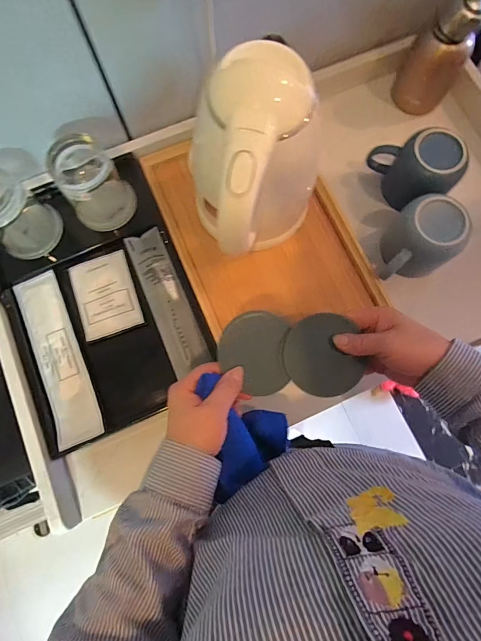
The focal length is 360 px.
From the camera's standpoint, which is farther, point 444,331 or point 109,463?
point 444,331

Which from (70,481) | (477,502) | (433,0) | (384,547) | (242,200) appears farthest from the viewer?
(433,0)

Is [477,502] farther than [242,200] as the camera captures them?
No

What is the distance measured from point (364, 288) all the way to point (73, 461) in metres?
0.407

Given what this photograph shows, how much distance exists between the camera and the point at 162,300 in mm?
443

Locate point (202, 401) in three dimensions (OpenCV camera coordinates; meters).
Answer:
(-0.033, 0.070, 0.317)

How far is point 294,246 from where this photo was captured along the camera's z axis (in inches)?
18.98

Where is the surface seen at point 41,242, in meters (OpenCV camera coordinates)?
(-0.244, -0.096, 0.447)

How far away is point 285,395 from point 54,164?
0.368 m

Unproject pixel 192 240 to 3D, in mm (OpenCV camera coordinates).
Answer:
(-63, -105, 478)

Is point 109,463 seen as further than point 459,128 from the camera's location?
No

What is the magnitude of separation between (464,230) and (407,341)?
7.06 inches

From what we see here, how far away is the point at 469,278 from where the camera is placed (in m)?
0.518

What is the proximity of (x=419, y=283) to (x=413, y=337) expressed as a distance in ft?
0.882

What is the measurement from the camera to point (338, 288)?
463 mm

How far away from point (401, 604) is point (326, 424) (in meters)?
1.046

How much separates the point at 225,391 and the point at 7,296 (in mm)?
306

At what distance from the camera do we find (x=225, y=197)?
30.1cm

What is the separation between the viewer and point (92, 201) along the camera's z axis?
44.4 cm

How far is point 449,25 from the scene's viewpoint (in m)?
0.417

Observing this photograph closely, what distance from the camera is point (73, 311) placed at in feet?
1.460

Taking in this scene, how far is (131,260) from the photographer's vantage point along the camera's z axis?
0.454 m

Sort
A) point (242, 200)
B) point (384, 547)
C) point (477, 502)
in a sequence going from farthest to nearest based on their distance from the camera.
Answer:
1. point (242, 200)
2. point (477, 502)
3. point (384, 547)
